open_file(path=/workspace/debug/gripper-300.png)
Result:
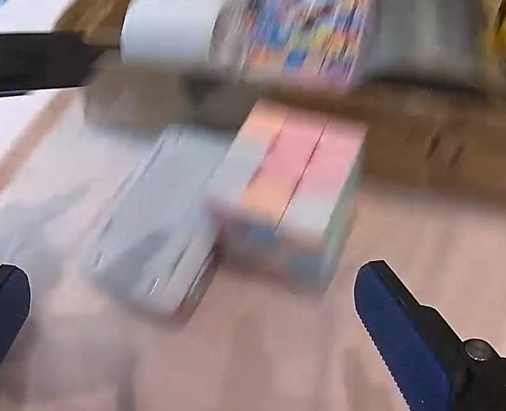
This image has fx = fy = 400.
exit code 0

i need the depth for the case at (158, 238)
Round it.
Roughly 20 cm.
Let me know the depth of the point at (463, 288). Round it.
Roughly 18 cm.
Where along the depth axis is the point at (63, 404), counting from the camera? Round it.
Roughly 18 cm.
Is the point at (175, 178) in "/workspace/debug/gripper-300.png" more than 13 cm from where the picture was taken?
Yes.
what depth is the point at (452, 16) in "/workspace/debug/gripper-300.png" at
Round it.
Roughly 18 cm.
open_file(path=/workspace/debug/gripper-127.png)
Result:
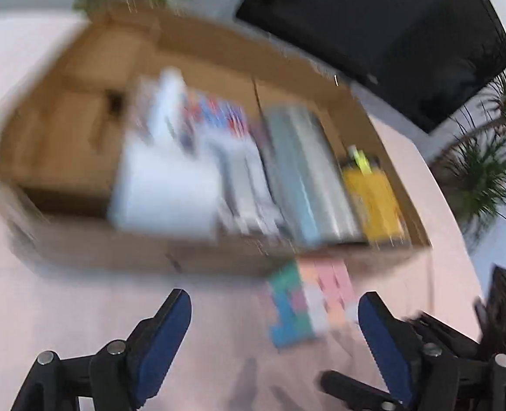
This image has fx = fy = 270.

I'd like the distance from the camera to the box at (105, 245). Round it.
Roughly 15 cm.
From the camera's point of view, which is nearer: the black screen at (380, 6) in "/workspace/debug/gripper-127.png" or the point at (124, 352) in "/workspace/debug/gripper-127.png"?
The point at (124, 352) in "/workspace/debug/gripper-127.png".
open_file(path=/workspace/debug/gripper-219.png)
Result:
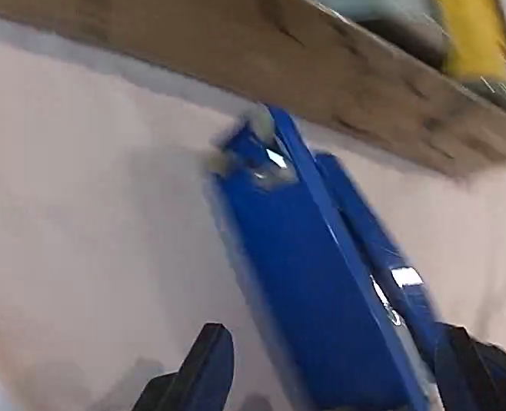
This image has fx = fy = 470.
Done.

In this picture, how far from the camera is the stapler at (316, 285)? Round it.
Roughly 18 cm.
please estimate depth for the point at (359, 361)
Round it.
Roughly 17 cm.
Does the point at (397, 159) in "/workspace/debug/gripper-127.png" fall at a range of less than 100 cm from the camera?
Yes.
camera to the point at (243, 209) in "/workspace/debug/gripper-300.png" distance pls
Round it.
Roughly 16 cm.
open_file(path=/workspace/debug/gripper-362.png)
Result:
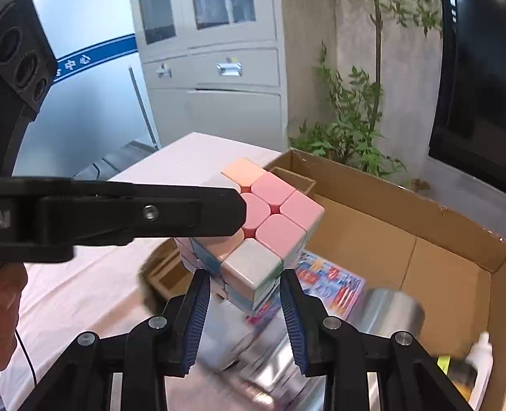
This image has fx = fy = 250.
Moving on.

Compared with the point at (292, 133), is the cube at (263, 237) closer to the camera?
Yes.
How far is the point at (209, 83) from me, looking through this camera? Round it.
Roughly 86 cm.
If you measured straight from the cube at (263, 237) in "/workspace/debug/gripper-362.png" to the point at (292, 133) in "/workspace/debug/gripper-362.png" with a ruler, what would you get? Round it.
Roughly 72 cm.
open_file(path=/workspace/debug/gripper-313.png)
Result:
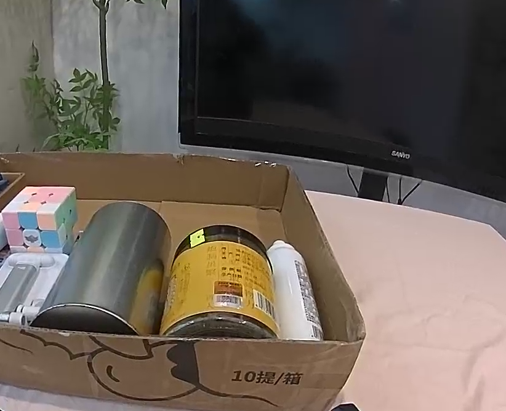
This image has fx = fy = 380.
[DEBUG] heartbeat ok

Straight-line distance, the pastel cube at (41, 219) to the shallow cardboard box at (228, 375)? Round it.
Roughly 21 cm.
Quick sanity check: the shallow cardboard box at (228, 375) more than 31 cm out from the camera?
No.
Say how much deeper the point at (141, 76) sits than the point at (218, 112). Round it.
Roughly 19 cm.
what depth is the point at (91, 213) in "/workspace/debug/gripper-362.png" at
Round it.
Roughly 7 cm.
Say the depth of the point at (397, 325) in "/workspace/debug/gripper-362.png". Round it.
Roughly 21 cm.
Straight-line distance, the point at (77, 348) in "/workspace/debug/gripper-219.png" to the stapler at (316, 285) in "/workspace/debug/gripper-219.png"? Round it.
Roughly 9 cm.
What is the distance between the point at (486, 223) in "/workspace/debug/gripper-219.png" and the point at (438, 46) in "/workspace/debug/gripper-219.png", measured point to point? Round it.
Roughly 21 cm.
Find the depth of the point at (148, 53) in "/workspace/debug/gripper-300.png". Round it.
Roughly 21 cm.
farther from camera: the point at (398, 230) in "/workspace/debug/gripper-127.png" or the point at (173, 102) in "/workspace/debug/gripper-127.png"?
The point at (398, 230) in "/workspace/debug/gripper-127.png".
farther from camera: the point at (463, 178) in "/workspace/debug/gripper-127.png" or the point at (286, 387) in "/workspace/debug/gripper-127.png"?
The point at (463, 178) in "/workspace/debug/gripper-127.png".
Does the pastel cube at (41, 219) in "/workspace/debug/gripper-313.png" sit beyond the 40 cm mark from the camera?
No.
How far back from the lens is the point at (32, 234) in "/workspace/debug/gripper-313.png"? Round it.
Roughly 29 cm.
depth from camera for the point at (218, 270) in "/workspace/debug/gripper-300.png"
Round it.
Roughly 21 cm.
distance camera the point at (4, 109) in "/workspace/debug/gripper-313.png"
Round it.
Roughly 80 cm.
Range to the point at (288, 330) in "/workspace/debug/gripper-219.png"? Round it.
Roughly 20 cm.
